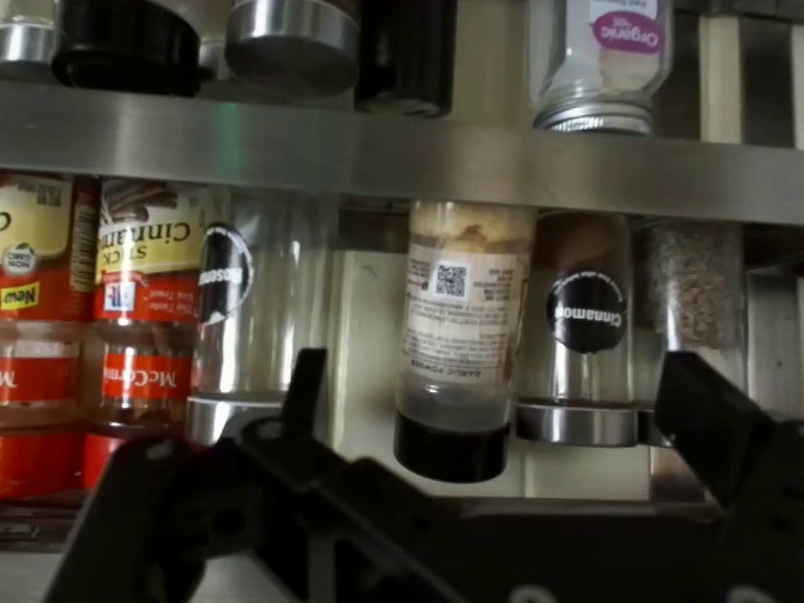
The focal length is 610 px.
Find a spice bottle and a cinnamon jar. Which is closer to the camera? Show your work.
Spice bottle: pixel (462, 327), depth: about 18.3 cm
Cinnamon jar: pixel (574, 368), depth: about 22.5 cm
Comparison: 18.3 < 22.5
Closer: spice bottle
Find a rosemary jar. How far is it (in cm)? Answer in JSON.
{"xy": [265, 318], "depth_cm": 18.6}
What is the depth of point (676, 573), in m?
0.084
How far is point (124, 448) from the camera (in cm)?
10.8
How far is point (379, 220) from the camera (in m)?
0.259
